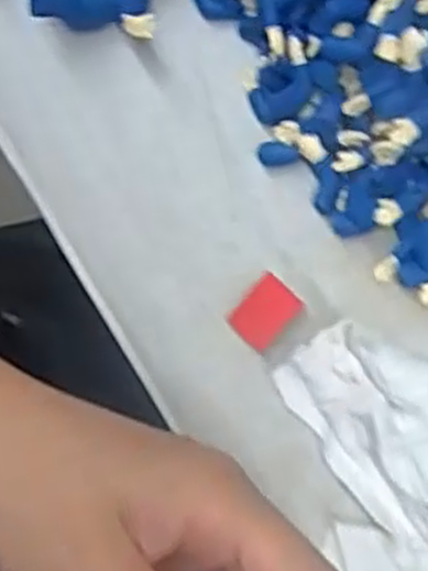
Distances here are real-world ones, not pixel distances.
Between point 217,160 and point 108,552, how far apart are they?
0.482 ft

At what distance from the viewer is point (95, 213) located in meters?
0.320

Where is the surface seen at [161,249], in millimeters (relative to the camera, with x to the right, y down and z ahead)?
(-18, -13, 315)

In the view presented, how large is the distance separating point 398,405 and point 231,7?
167 mm

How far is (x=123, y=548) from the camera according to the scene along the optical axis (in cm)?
22.8

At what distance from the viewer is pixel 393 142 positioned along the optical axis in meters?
0.290

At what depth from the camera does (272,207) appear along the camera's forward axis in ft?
1.026

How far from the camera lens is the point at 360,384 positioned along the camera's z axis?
289mm

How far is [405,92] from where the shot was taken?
287mm

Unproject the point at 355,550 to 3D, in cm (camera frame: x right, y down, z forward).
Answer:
(4.5, 8.2, 27.6)

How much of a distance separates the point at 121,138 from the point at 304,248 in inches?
3.15

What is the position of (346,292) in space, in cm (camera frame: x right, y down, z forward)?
(4.7, 0.2, 30.5)

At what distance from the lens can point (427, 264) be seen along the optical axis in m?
0.295

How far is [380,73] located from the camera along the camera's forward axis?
0.290 m

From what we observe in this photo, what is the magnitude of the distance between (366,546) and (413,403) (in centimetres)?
4.6

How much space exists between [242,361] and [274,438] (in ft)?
0.091

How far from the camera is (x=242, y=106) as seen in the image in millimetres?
323

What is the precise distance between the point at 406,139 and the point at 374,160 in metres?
0.014
